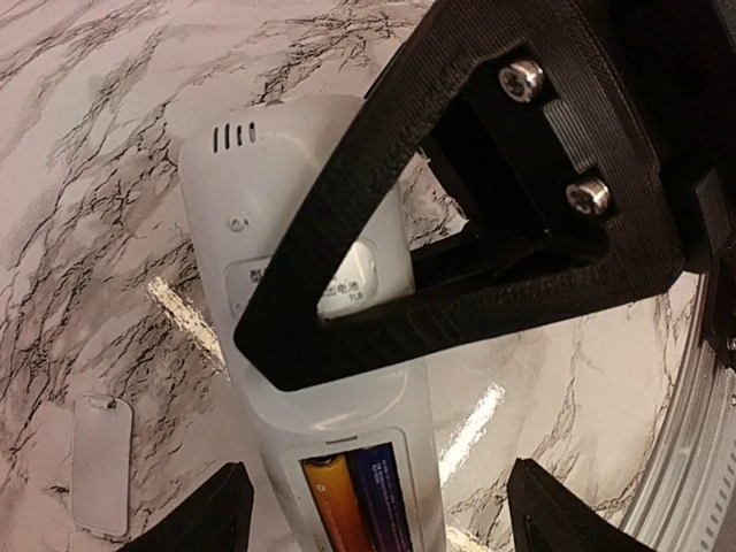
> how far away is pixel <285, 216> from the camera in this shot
6.4 cm from the camera.
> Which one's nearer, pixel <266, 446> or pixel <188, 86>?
That's pixel <266, 446>.
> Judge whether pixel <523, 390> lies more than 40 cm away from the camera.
Nope
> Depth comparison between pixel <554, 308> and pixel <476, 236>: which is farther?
I'd go with pixel <476, 236>.
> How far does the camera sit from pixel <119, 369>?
I'd estimate 13.9 cm.
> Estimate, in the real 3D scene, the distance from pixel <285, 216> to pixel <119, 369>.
Looks like 13.0 cm.
